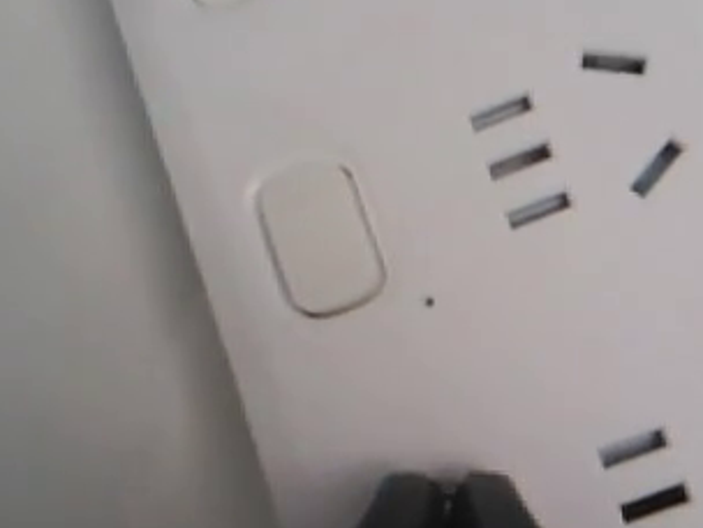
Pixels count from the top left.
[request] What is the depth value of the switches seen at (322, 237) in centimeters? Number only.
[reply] 13.8
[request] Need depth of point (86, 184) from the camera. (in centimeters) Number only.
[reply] 16.5
